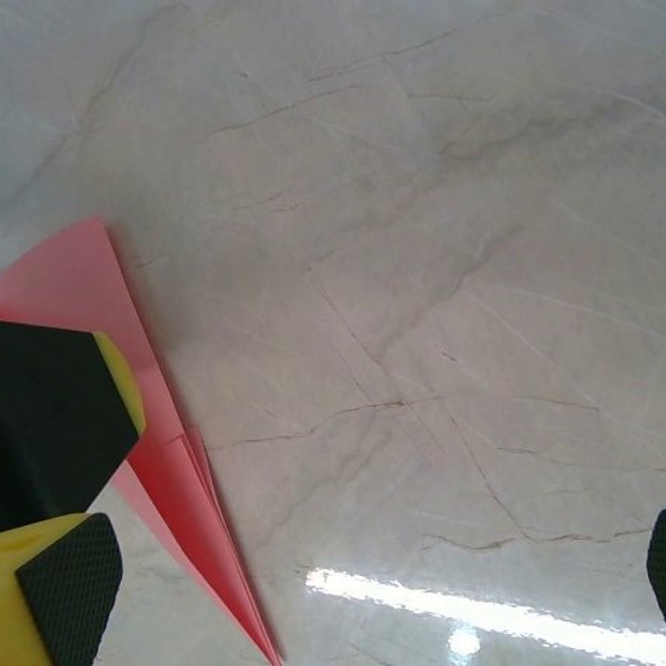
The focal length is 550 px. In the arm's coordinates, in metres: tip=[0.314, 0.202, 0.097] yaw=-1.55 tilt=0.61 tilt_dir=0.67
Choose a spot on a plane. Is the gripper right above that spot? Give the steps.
Plane: pixel (181, 480)
Where the gripper would land: (489, 448)
Gap right in the picture ~ -0.127 m
Gap up in the picture ~ -0.022 m
Picture right, in the arm's axes = (cos(yaw), sin(yaw)) = (cos(-1.55), sin(-1.55)) = (0.021, -1.000)
Picture up, in the arm's axes = (-sin(yaw), cos(yaw)) = (1.000, 0.021)
Move = gap right * picture right + gap up * picture up = -0.127 * (0.021, -1.000) + (-0.022) * (1.000, 0.021) = (-0.025, 0.127) m
Goal = tip + move = (0.314, 0.202) + (-0.025, 0.127) = (0.289, 0.329) m
Length of the move = sqrt((-0.025)**2 + 0.127**2) = 0.129 m
Lined up (within 0.02 m)? 0.129 >= 0.02, so no
